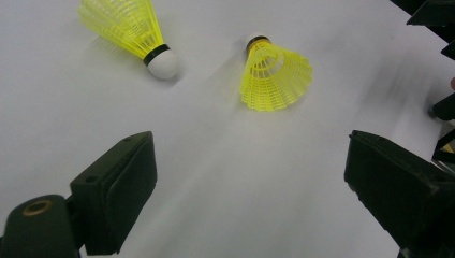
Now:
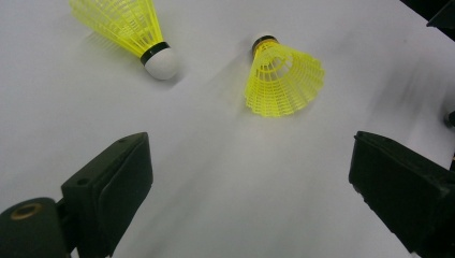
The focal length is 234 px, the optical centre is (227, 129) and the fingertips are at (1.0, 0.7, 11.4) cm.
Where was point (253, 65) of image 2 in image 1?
[248, 63]
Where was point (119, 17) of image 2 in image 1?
[123, 22]
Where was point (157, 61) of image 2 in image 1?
[158, 62]
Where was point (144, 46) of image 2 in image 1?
[146, 49]
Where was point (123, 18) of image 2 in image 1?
[127, 23]
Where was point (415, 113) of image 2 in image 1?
[401, 106]
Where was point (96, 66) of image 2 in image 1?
[102, 67]
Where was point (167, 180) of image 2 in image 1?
[172, 179]
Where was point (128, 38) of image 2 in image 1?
[131, 41]
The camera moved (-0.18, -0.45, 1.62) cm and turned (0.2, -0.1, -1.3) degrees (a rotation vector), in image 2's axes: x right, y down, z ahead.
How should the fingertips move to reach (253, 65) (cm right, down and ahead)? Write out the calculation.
Match in image 1: (248, 63)
Lens distortion: small
Without the rotation = (248, 63) rotated by (-0.2, 0.1, 1.3) degrees = (250, 64)
Parallax in x = 250 - 253 = -3 px, too small to triangulate
Depth by eye: about 19.7 cm
Right of the camera = (x - centre x) * depth / focal length = (253 - 227) * 19.7 / 234 = 2.2 cm
Down from the camera = (y - centre y) * depth / focal length = (65 - 129) * 19.7 / 234 = -5.4 cm
Offset = (right, down, depth) - fingertips = (2.2, -5.4, 19.7) - (1.0, 0.7, 11.4) = (1.2, -6.1, 8.3) cm
Would closing now pinch that exact spot? no
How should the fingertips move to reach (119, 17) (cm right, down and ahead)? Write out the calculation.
Match in image 1: (123, 22)
Lens distortion: small
Without the rotation = (123, 22) rotated by (-0.2, 0.1, 1.3) degrees = (126, 21)
Parallax in x = 126 - 119 = 7 px, too small to triangulate
Depth by eye: about 16.9 cm
Right of the camera = (x - centre x) * depth / focal length = (119 - 227) * 16.9 / 234 = -7.8 cm
Down from the camera = (y - centre y) * depth / focal length = (17 - 129) * 16.9 / 234 = -8.1 cm
Offset = (right, down, depth) - fingertips = (-7.8, -8.1, 16.9) - (1.0, 0.7, 11.4) = (-8.8, -8.8, 5.5) cm
Would closing now pinch that exact spot? no
